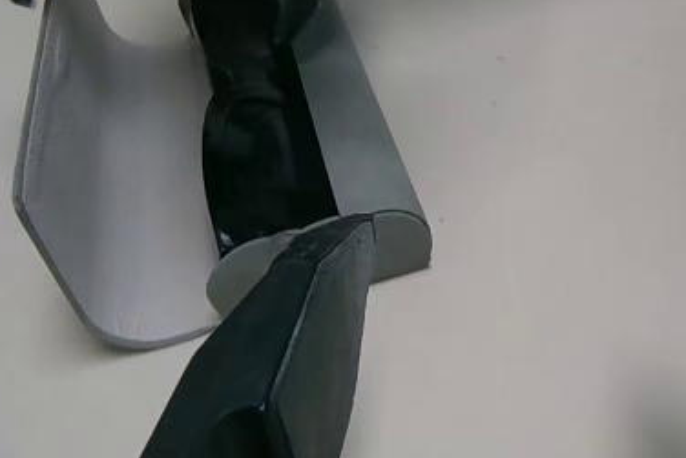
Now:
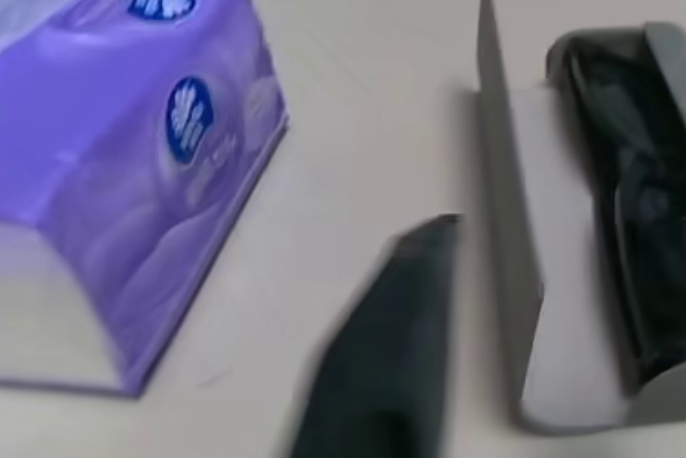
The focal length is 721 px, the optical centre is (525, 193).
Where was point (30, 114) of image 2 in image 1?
out of view
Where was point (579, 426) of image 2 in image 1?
[176, 335]
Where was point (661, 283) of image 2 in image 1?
[237, 185]
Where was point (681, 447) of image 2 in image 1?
hidden
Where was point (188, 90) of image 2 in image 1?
out of view
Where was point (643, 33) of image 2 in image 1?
out of view
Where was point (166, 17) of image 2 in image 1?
out of view
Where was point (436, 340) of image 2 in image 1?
on the gripper
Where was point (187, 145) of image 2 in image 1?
out of view
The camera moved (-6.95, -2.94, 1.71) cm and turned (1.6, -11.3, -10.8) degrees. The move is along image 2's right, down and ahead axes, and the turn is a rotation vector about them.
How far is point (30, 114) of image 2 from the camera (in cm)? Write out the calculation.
Match in image 1: out of view, so can't triangulate
Depth by eye ≈ 17.1 cm
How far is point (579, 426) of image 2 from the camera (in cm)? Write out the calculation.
Match in image 1: (176, 335)
Lens distortion: small
With the camera's turn undone = (176, 335) rotated by (-1.6, 11.3, 10.8) degrees = (316, 294)
Shift in x = 316 − 579 = -263 px
Pixels from centre = 316 − 525 = -209 px
Depth = (focal length × move right − pixels from centre × move ahead) ÷ shift = (721 × (-6.95) − (-209) × 1.71) ÷ (-263) = (-5010.95 − (-357.39)) ÷ (-263) = -4653.56 ÷ (-263) = 17.7 cm
